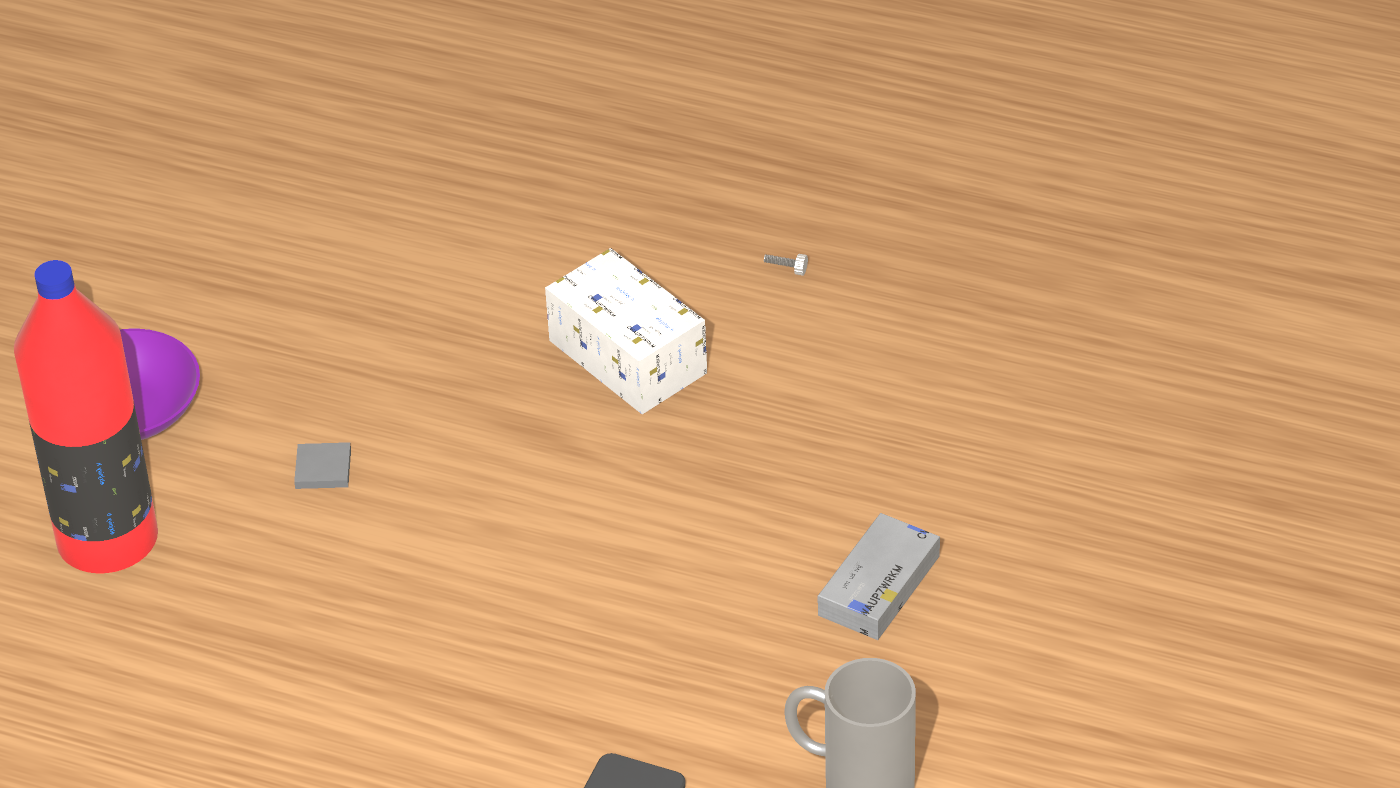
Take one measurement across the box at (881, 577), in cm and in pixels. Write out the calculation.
Real size ≈ 6.3 cm
Edge pixels: (849, 554), (908, 597)
Size in the image = √((908 − 849)² + (597 − 554)²) = 73 px
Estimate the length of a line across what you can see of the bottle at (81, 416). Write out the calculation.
Real size ≈ 8.7 cm
Edge pixels: (30, 427), (133, 405)
Size in the image = √((133 − 30)² + (427 − 405)²) = 105 px
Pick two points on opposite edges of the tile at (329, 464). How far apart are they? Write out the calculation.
Real size ≈ 4.6 cm
Edge pixels: (296, 466), (349, 464)
Size in the image = √((349 − 296)² + (466 − 464)²) = 53 px
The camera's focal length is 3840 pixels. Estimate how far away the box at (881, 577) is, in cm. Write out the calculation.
Distance from the camera = focal length × real size ÷ size in the image = 3840 × 6.3 ÷ 73 = 331.4 cm
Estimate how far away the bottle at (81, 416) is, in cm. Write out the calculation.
Distance from the camera = focal length × real size ÷ size in the image = 3840 × 8.7 ÷ 105 = 318.2 cm
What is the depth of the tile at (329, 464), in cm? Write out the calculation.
Distance from the camera = focal length × real size ÷ size in the image = 3840 × 4.6 ÷ 53 = 333.3 cm
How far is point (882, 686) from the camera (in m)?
3.063
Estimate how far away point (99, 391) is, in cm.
315.2
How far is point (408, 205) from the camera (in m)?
3.616
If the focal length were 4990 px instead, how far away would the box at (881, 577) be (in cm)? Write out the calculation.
Distance from the camera = focal length × real size ÷ size in the image = 4990 × 6.3 ÷ 73 = 430.6 cm
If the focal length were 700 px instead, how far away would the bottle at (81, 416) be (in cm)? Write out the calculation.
Distance from the camera = focal length × real size ÷ size in the image = 700 × 8.7 ÷ 105 = 58.0 cm
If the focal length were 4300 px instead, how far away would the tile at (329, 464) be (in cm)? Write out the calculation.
Distance from the camera = focal length × real size ÷ size in the image = 4300 × 4.6 ÷ 53 = 373.2 cm
